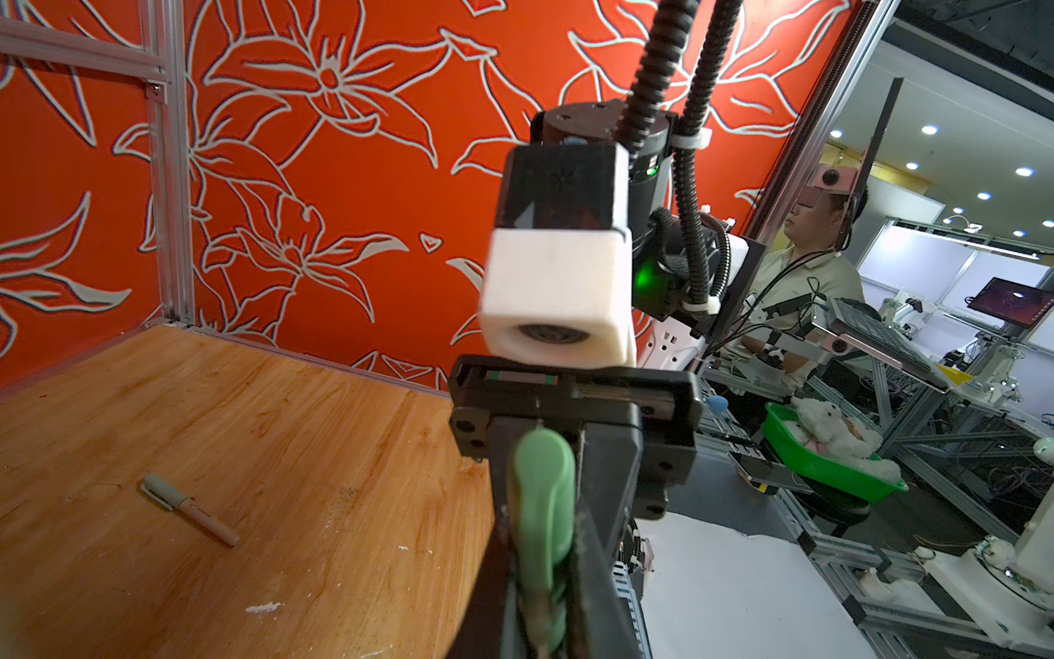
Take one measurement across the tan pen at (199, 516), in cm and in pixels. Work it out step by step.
Actual size ≈ 13.0 cm
Opposite edges: (143, 480), (238, 541)
Size in the image = sqrt((238 - 143)^2 + (541 - 480)^2) = 113 px
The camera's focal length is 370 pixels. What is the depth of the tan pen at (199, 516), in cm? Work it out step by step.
Distance from the camera = focal length * actual size / size in the image = 370 * 13.0 / 113 = 42.6 cm
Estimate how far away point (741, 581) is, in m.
0.563
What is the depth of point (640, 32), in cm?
56.3
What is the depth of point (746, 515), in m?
0.695
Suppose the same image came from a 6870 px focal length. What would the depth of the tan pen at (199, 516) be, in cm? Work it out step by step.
Distance from the camera = focal length * actual size / size in the image = 6870 * 13.0 / 113 = 790.4 cm
